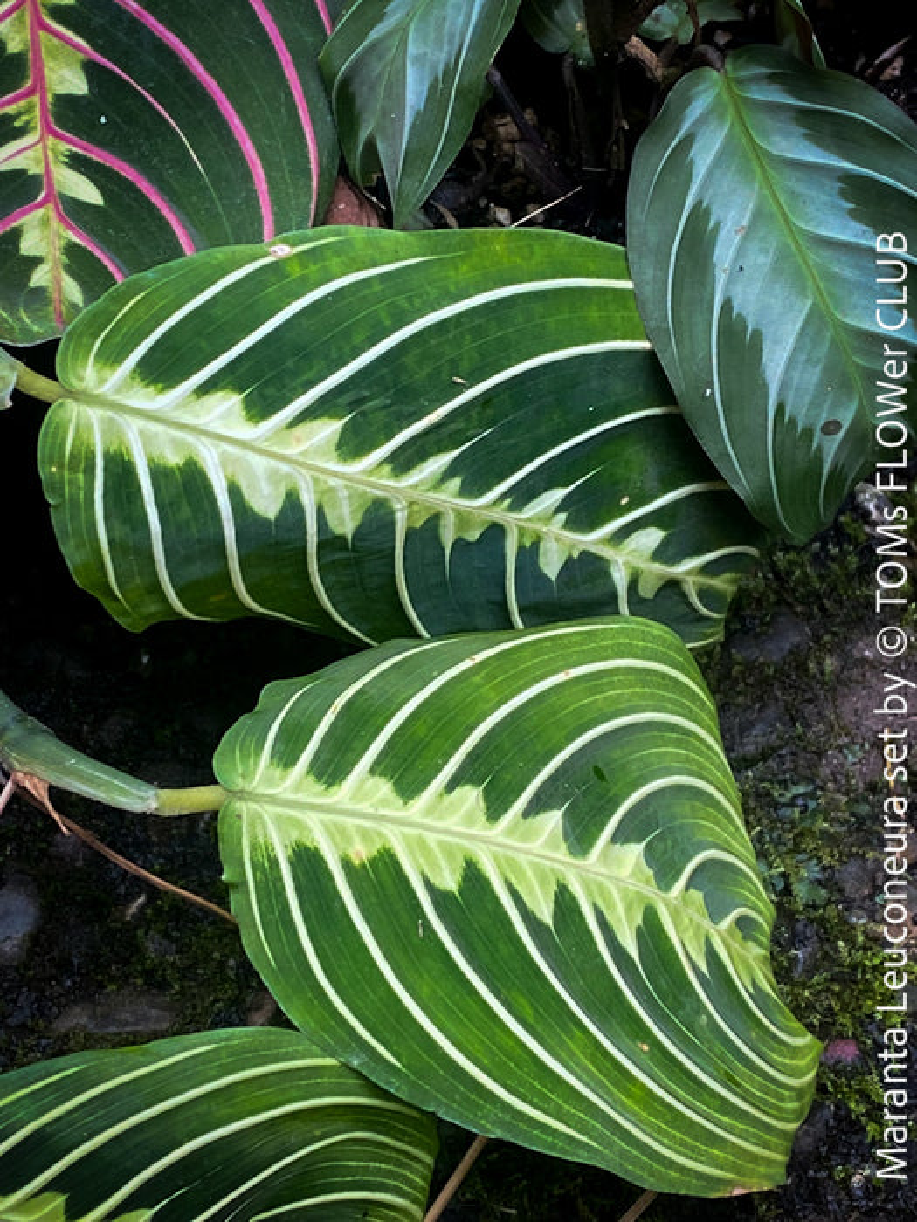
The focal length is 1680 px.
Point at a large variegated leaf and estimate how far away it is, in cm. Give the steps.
Position in the image: (386, 444)
Opposite edges: (46, 423), (717, 475)
Span in the image = √((717 - 46)² + (475 - 423)²) = 673 px
True span ≈ 11.2 cm
Depth = focal length · true span / span in the image = 1680 · 11.2 / 673 = 28.0 cm
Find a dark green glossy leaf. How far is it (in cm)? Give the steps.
Position in the image: (524, 898)
Opposite edges: (278, 683), (786, 1144)
Span in the image = √((786 - 278)² + (1144 - 683)²) = 686 px
True span ≈ 11.0 cm
Depth = focal length · true span / span in the image = 1680 · 11.0 / 686 = 26.9 cm
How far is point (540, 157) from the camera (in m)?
0.344
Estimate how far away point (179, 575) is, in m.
0.281
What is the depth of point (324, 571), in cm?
28.4
